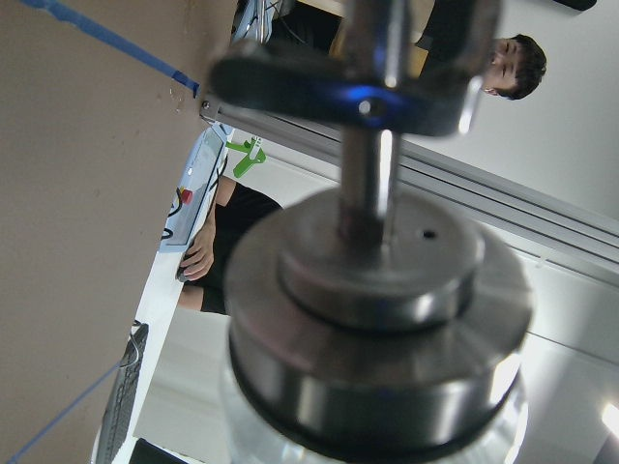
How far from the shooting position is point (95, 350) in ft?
1.764

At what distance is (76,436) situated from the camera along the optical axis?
58.4cm

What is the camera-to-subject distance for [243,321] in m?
0.116

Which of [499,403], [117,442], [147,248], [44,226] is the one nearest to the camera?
[499,403]

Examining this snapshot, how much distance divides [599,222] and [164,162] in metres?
0.537

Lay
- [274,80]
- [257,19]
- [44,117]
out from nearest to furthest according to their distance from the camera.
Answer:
[274,80] < [44,117] < [257,19]

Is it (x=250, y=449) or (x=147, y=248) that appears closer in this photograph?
(x=250, y=449)

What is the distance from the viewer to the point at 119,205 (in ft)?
1.484

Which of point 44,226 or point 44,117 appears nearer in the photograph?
point 44,117

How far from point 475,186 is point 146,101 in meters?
0.395

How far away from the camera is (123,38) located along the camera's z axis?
34.5 centimetres

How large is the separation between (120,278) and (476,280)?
1.596 ft

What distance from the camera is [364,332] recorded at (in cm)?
11.1

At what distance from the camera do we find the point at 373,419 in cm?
10.5

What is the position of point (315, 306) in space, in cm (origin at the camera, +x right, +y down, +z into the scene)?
(0.1, 1.9, 11.4)

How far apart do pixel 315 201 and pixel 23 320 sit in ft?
1.069

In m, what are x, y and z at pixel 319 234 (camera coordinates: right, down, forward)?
(0.003, 0.001, 0.126)

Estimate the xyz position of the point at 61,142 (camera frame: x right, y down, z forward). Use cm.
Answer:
(-17.7, -6.2, 31.6)

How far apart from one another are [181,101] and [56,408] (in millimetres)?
364

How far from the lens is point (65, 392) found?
19.37 inches

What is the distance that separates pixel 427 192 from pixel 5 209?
1.478 ft

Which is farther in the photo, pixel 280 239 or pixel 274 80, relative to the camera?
pixel 280 239

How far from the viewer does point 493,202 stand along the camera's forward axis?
0.564 meters
